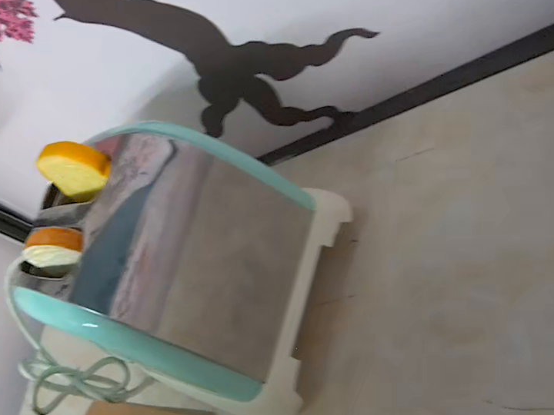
Q1. At which pixel can you see a toaster, and how far away, in cm?
A1. (195, 273), 37.7 centimeters

Q2. Need to know if the spot at pixel (504, 400) is further from the camera than the spot at pixel (523, 177). Yes or no?
A2. no

